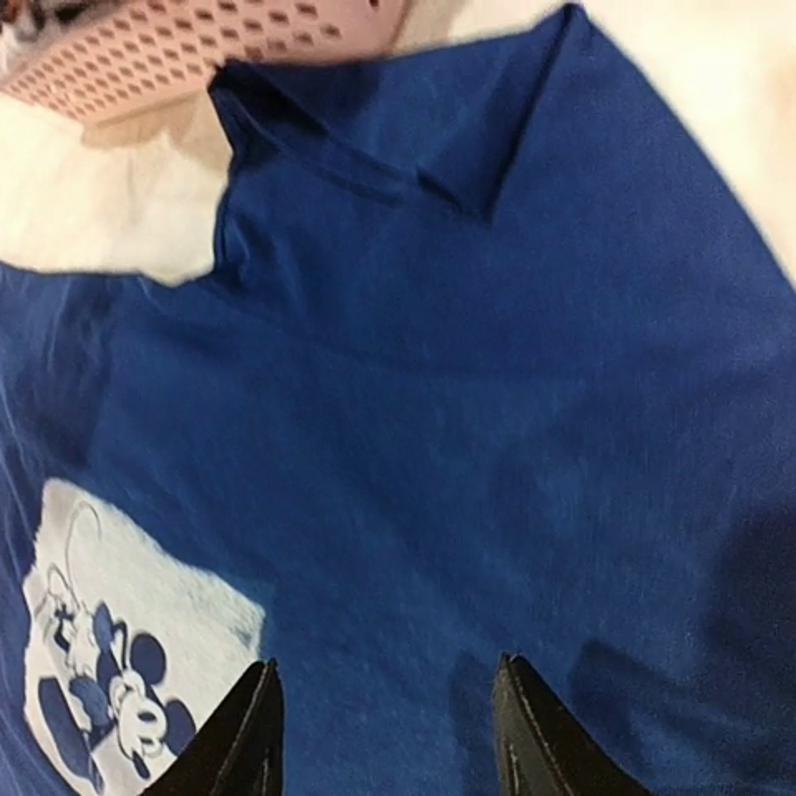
After a quarter turn to the right, which edge would the pink basket at pixel (151, 53) be closer to, the top or bottom? Top.
Does the left half of the photo contain more or less of the pink basket at pixel (151, 53) than the right half? More.
